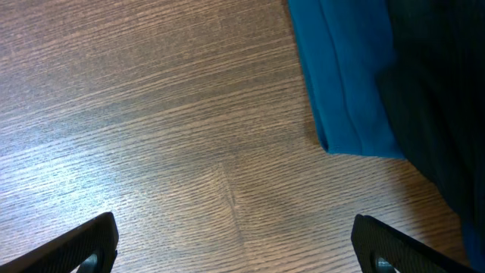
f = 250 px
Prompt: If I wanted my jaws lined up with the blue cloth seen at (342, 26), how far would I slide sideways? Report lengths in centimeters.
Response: Looks like 6.5 centimeters to the right.

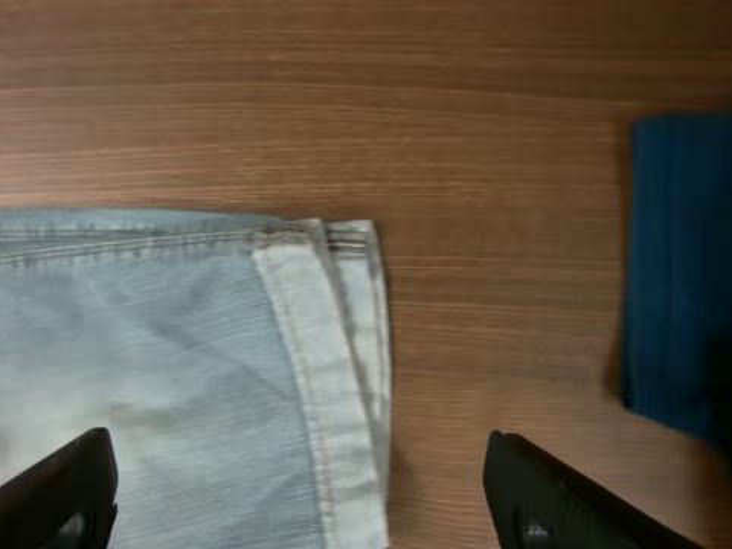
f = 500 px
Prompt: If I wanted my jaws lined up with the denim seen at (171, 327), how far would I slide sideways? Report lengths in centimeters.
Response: Looks like 8.6 centimeters to the left.

